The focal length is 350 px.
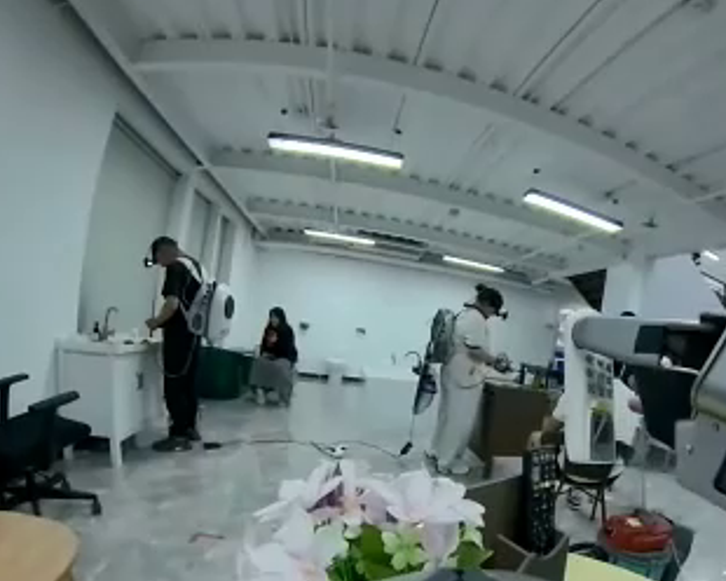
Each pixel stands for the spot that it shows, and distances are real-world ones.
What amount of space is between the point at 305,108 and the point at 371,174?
124.0 cm

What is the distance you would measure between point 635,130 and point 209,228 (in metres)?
4.96

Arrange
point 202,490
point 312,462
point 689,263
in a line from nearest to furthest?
point 202,490
point 312,462
point 689,263

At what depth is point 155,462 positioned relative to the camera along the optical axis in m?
2.25

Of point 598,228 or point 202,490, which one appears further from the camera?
point 598,228

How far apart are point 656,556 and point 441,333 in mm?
2132

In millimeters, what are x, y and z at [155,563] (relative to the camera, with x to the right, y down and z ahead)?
(-979, 1073, 1193)

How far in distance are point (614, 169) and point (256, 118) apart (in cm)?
339.4

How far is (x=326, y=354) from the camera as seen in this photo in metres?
5.54

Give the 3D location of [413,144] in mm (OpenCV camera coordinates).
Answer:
(448, -1465, 3578)

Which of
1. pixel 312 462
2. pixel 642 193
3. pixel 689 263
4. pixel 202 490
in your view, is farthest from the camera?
pixel 689 263

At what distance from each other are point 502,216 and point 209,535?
4.37 meters

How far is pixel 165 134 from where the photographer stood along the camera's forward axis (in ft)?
11.46

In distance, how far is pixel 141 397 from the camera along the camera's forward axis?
8.197ft

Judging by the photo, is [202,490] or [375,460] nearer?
[202,490]

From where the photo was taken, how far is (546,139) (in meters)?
2.87

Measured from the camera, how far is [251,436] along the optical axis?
3.04 metres

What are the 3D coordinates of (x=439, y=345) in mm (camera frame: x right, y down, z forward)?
(587, 418, 2722)

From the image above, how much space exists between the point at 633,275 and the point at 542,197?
2.25 m

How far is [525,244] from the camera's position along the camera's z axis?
5.42 metres

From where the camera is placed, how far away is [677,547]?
0.78m

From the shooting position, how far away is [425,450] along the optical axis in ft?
9.89

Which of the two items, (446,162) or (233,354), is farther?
(233,354)
